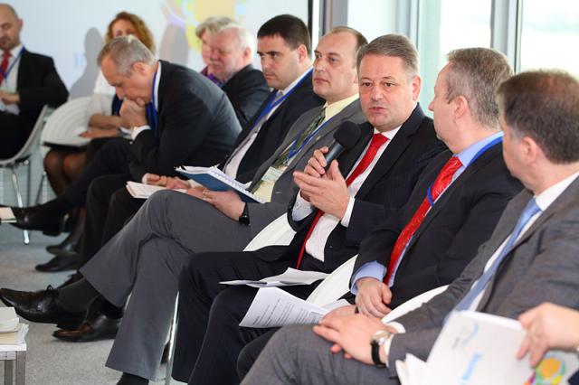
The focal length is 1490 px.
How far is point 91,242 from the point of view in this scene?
7943 mm

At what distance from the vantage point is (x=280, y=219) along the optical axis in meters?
5.51

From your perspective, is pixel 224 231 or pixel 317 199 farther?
pixel 224 231

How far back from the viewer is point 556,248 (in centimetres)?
283

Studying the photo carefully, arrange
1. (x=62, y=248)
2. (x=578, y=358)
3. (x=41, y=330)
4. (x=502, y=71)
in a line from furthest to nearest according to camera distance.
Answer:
(x=62, y=248), (x=41, y=330), (x=502, y=71), (x=578, y=358)

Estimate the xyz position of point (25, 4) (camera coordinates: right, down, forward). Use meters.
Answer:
(-2.10, -1.50, 11.89)

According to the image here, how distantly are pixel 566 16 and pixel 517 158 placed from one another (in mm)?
3288

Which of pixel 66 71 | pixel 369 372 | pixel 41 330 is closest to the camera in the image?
pixel 369 372

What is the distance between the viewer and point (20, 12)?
1187 cm

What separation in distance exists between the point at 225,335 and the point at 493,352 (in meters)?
2.16

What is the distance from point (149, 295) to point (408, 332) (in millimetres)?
2635

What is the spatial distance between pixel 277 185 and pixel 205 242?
367 mm

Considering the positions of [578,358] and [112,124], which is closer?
[578,358]

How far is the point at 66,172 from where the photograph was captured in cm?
1067

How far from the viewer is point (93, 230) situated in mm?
8034

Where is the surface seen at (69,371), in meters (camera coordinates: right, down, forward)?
(-0.88, 0.71, 5.95)

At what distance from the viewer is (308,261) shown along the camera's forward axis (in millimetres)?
5038

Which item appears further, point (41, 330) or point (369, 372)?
point (41, 330)

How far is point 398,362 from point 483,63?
1.22 meters

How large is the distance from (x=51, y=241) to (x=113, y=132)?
1.30 meters

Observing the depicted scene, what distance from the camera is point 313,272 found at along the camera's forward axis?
476cm

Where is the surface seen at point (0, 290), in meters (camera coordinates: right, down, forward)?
(-1.18, 0.40, 6.12)

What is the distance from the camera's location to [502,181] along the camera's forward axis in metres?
3.67
